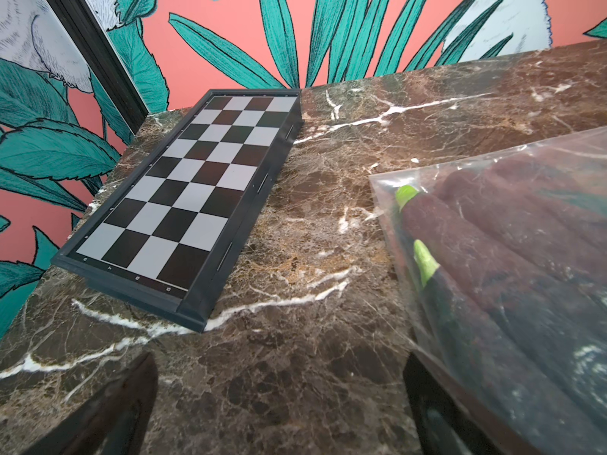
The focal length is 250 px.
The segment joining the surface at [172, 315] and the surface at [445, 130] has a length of 29.7 cm.
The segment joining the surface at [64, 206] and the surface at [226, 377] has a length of 31.0 cm.
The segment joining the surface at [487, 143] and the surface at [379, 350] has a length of 20.9 cm.
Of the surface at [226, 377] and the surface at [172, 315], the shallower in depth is the surface at [226, 377].
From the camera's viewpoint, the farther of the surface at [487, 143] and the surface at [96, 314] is the surface at [487, 143].
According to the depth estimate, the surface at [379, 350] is 15.8 cm from the camera.
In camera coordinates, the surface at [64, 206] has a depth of 29.4 cm.
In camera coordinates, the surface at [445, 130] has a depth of 27.0 cm.
